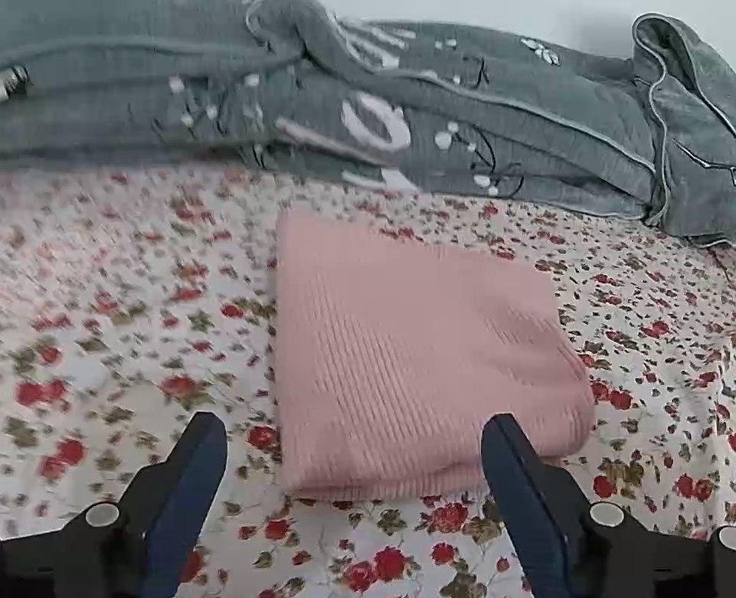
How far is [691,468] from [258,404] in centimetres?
32.1

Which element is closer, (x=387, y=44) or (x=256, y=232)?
(x=256, y=232)

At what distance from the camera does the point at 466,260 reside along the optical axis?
0.397 metres

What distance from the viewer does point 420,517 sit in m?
0.249

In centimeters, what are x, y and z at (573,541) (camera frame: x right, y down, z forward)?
(3.7, 4.3, 7.1)

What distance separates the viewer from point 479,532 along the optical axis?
244mm

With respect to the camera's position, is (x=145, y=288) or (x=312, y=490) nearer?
(x=312, y=490)

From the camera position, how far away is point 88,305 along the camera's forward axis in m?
0.347

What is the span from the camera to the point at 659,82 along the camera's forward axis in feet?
2.003

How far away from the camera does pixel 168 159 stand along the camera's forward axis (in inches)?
23.40

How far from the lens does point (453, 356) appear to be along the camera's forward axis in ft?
0.929

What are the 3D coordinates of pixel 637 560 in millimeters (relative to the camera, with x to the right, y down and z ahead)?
(46, 44, 62)

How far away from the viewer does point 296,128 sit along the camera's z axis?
56.1cm

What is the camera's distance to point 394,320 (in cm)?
30.9

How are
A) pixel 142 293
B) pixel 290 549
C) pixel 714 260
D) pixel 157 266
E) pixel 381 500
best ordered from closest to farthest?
pixel 290 549 < pixel 381 500 < pixel 142 293 < pixel 157 266 < pixel 714 260

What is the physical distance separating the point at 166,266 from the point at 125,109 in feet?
0.868

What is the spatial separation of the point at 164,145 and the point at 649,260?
2.242ft

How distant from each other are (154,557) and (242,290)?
0.344 meters

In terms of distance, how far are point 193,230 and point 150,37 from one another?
11.13 inches

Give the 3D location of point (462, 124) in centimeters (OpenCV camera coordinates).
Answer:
(12.7, -23.2, 59.1)

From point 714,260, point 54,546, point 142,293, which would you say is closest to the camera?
point 54,546

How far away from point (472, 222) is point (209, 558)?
480 mm

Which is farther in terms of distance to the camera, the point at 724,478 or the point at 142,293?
the point at 142,293
